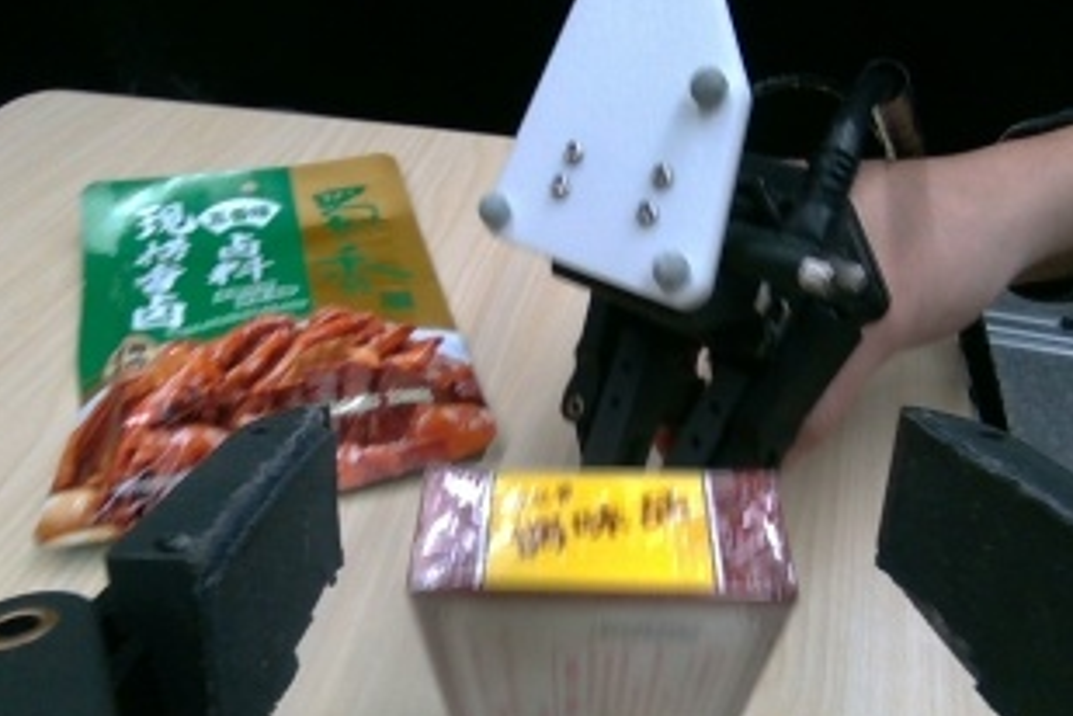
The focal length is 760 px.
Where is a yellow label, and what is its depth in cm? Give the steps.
Position in the image: (599, 533)
Edges: (491, 533), (710, 533)
Size in pixels = 710 - 491 = 219 px
True size: about 3.7 cm
Depth = focal length * true size / size in pixels = 760 * 3.7 / 219 = 12.8 cm
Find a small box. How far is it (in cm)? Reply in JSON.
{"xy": [602, 578], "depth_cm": 12.1}
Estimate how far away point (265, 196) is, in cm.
40.1
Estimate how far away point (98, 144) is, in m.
0.465
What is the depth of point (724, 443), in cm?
19.0
